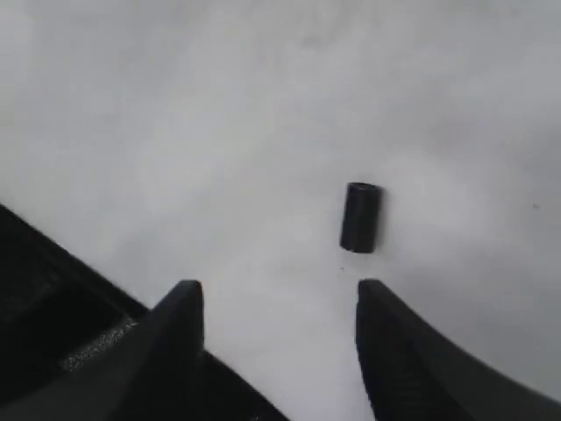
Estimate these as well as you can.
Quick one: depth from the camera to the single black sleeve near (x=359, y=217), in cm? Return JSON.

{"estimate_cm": 22.3}

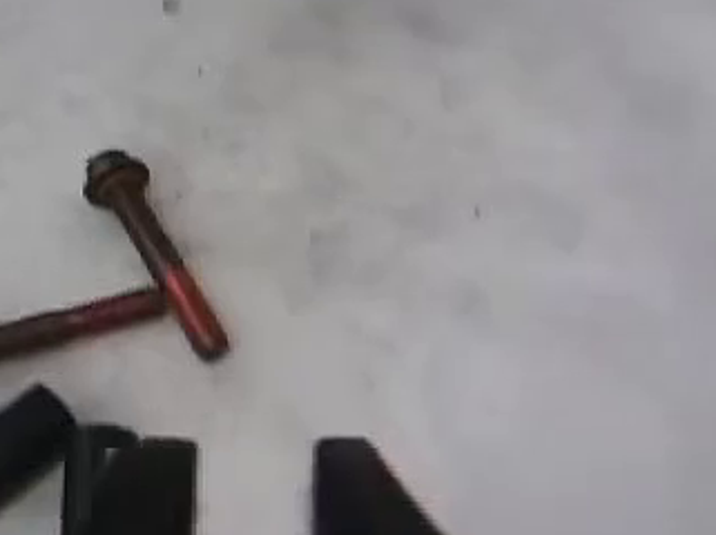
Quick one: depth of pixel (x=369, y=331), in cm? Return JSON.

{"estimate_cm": 30.1}

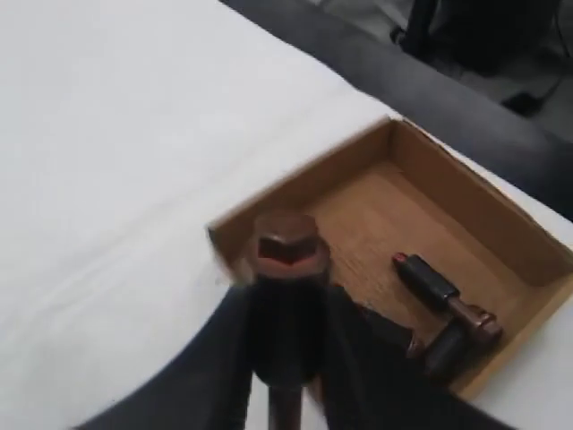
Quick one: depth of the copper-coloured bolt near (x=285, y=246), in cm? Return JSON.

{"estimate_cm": 10.2}

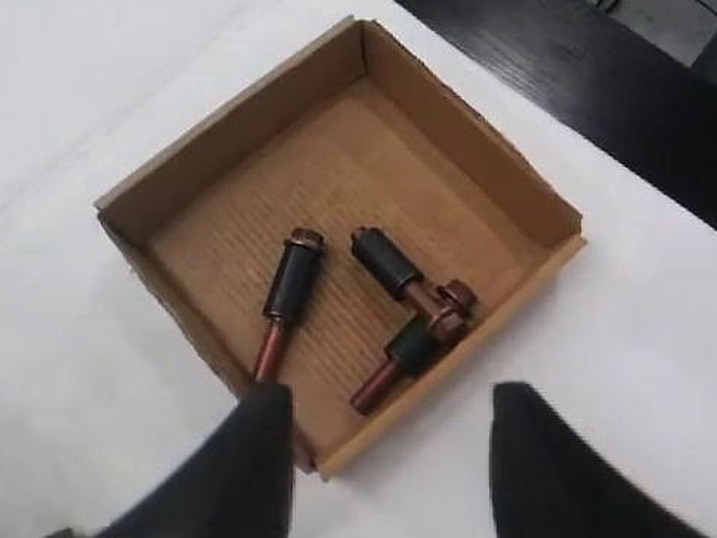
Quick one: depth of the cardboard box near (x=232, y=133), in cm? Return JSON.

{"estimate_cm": 33.9}

